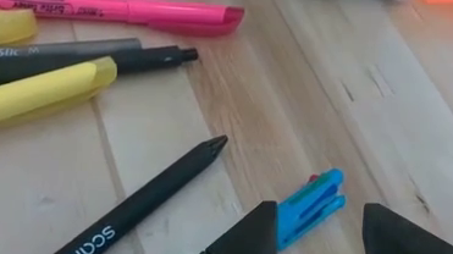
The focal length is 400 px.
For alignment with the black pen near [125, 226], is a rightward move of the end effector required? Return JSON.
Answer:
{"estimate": false}
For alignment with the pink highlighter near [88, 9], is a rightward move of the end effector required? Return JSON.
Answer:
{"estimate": false}
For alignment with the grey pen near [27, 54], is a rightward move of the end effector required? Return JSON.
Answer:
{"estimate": false}
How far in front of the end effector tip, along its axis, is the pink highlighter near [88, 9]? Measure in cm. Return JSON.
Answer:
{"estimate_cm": 10}
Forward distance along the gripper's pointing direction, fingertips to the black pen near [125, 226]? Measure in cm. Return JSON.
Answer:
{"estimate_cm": 3}
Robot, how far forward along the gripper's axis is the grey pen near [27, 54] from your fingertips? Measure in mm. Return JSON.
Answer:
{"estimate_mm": 64}
